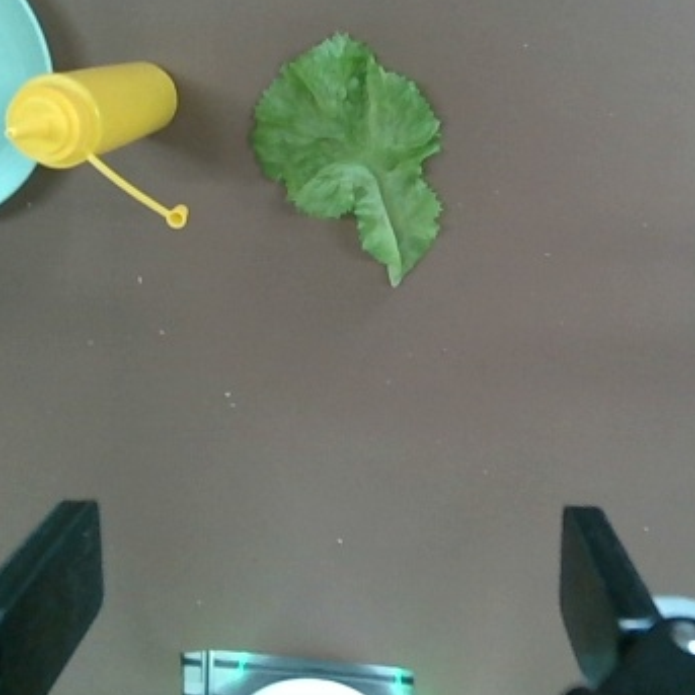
Suppose you drive the end effector forward by 20 centimeters. Would you still come up short of the green lettuce leaf? (yes/no)
Yes.
Suppose you drive the end effector forward by 12 centimeters. Would you still come up short of the yellow squeeze bottle? (yes/no)
Yes.
Is the target, the yellow squeeze bottle, left or right of where the fingers are? Reply in plain English.
Measured against the claw, the yellow squeeze bottle lies left.
